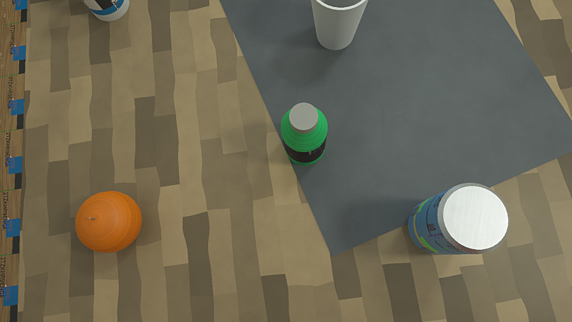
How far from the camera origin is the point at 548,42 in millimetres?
530

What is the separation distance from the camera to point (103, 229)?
0.438 meters

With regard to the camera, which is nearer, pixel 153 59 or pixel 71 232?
pixel 71 232

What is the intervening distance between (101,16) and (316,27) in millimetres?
313

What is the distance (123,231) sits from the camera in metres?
0.449

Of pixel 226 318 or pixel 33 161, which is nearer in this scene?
pixel 226 318

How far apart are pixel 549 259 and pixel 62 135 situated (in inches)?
25.22

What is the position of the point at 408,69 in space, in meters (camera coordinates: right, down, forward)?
(0.165, -0.123, 0.531)

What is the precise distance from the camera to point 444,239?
37.1 cm

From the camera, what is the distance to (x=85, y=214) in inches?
17.45

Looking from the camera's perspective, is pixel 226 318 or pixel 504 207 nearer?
pixel 504 207

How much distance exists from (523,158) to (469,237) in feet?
0.665

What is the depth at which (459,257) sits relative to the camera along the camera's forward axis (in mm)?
472

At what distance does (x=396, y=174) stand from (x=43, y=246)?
0.459m

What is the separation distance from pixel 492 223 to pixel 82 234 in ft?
1.398

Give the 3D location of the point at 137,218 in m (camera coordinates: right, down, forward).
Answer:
(-0.176, 0.068, 0.466)

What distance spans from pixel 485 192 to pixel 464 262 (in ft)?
0.461

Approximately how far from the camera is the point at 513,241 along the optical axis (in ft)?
1.550

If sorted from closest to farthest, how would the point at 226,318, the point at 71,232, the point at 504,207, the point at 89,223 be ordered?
the point at 504,207
the point at 89,223
the point at 226,318
the point at 71,232

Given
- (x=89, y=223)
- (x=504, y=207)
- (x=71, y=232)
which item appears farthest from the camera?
(x=71, y=232)

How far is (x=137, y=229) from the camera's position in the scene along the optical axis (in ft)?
1.537

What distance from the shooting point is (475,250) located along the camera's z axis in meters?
0.356

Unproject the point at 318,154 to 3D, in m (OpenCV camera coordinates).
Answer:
(0.039, -0.008, 0.475)
